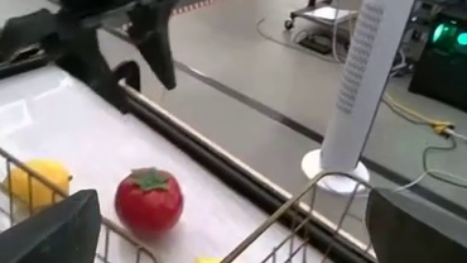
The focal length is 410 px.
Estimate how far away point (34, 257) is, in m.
0.073
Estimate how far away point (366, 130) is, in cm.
167.6
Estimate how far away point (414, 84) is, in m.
2.534
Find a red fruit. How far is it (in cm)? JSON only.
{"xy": [149, 194], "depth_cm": 40.0}
